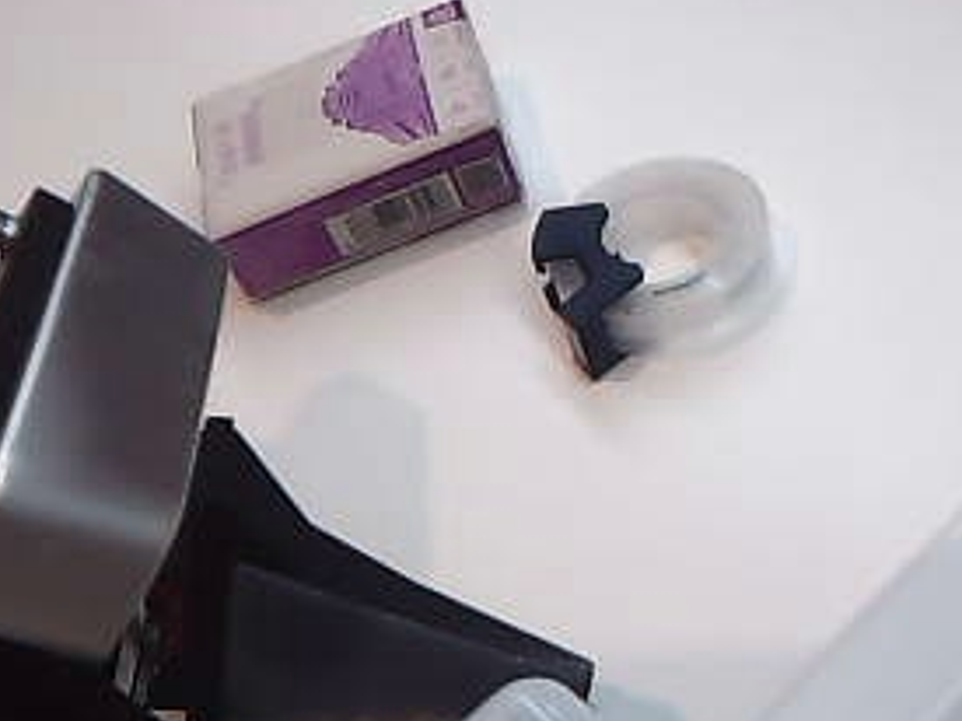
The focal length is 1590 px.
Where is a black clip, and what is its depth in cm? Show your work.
Location: (568, 243)
Edges: (550, 306), (631, 263)
Size in the image = √((631 - 550)² + (306 - 263)²) = 92 px
Real size ≈ 2.0 cm
Depth = focal length × real size / size in the image = 1590 × 2.0 / 92 = 34.6 cm
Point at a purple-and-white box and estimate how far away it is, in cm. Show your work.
Location: (365, 148)
Edges: (203, 208), (493, 96)
Size in the image = √((493 - 203)² + (208 - 96)²) = 311 px
Real size ≈ 7.4 cm
Depth = focal length × real size / size in the image = 1590 × 7.4 / 311 = 37.8 cm
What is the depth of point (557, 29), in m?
0.420
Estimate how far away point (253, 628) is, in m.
0.290
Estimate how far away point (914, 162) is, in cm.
35.1
